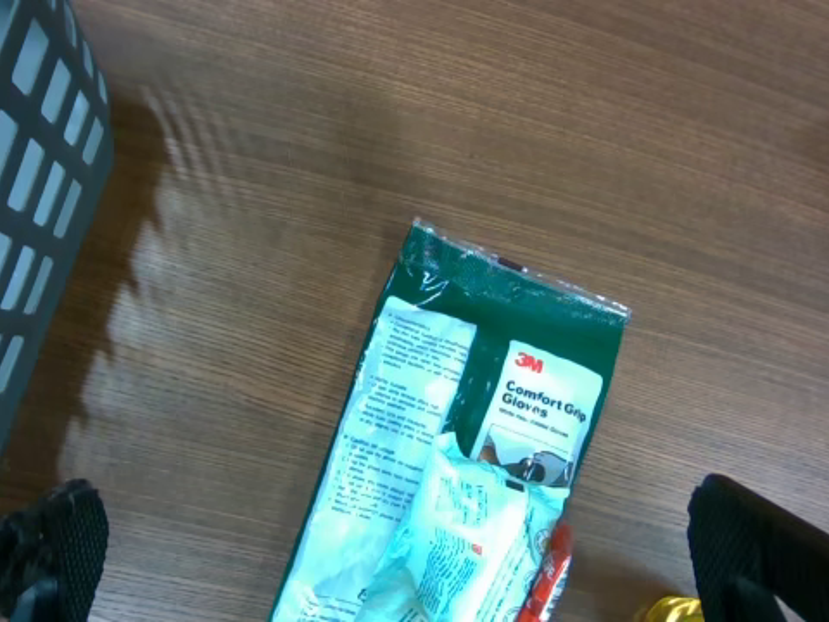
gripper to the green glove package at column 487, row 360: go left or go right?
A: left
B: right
B
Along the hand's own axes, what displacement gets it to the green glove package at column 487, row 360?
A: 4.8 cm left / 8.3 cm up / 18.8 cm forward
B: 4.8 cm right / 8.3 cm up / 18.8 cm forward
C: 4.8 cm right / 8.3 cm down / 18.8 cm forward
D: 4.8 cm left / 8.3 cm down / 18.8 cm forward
C
